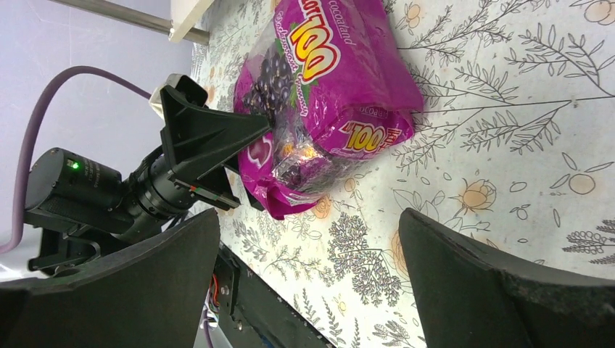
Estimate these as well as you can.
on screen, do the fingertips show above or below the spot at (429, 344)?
above
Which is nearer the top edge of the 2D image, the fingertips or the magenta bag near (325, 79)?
the magenta bag near (325, 79)
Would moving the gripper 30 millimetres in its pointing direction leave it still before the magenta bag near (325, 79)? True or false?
true
